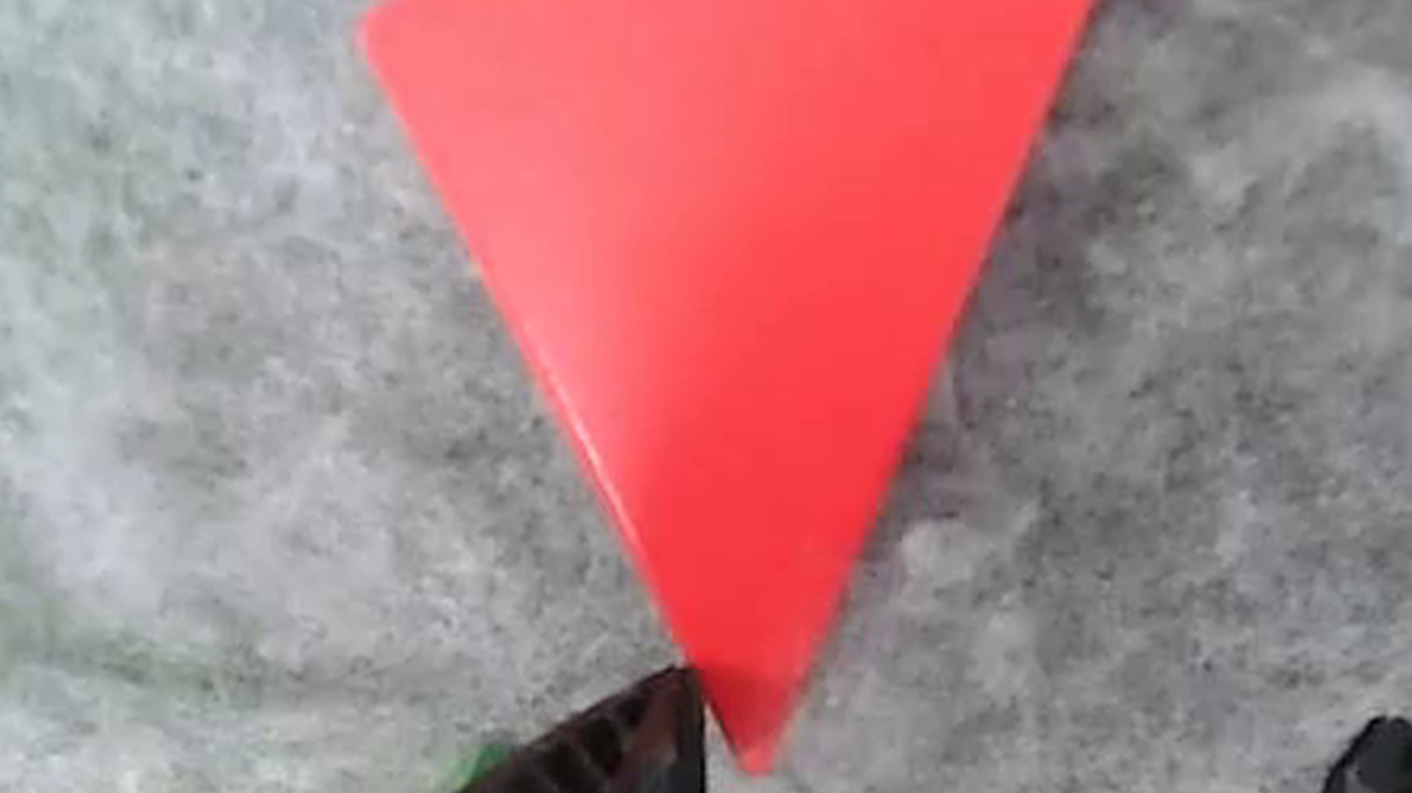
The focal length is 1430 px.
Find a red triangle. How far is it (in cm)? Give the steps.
Location: (721, 109)
Endpoints: (390, 0), (983, 250)
Size in pixels = √((983 - 390)² + (250 - 0)²) = 644 px
Physical size ≈ 4.7 cm
Distance = focal length · physical size / size in pixels = 1430 · 4.7 / 644 = 10.4 cm
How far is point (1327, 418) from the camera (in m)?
0.123
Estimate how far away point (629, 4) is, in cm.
10.4
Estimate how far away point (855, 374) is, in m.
0.113
